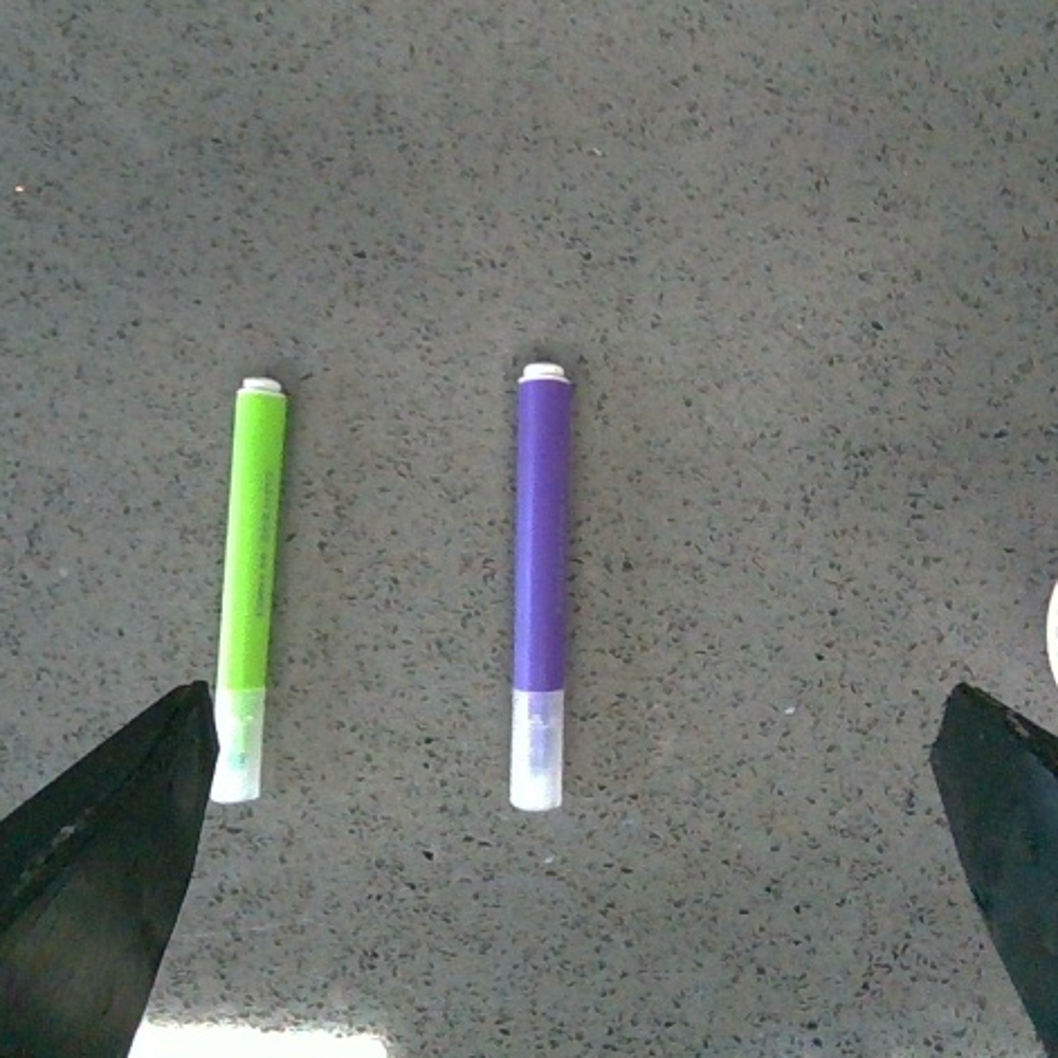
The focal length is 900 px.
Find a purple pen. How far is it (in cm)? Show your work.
Position in the image: (544, 394)
Edges: (535, 810), (545, 365)
Apparent span = sqrt((545 - 535)**2 + (810 - 365)**2) = 445 px
True span ~ 13.2 cm
Distance from the camera = focal length * true span / apparent span = 900 * 13.2 / 445 = 26.7 cm
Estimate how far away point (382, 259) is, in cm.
28.9
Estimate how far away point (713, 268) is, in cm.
27.6
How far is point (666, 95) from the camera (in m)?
0.28
